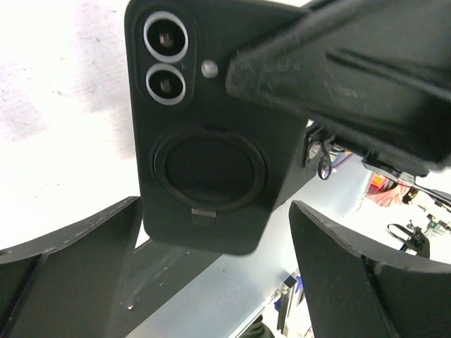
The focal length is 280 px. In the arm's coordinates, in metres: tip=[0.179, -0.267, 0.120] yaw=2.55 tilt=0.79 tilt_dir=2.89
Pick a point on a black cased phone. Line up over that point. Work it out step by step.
Black cased phone: pixel (204, 127)
Where the gripper would land: (214, 204)
Error right in the image ~ -0.004 m
Error up in the image ~ 0.048 m
Image right, in the arm's axes = (cos(yaw), sin(yaw)) = (cos(2.55), sin(2.55)) = (-0.830, 0.558)
Image up, in the arm's axes = (-sin(yaw), cos(yaw)) = (-0.558, -0.830)
Move = error right * image right + error up * image up = -0.004 * (-0.830, 0.558) + 0.048 * (-0.558, -0.830) = (-0.023, -0.042) m
New position = tip + move = (0.179, -0.267) + (-0.023, -0.042) = (0.156, -0.309) m
Length of the move = sqrt((-0.023)**2 + (-0.042)**2) = 0.048 m
Lined up before the move (within 0.02 m)? 0.048 >= 0.02, so no
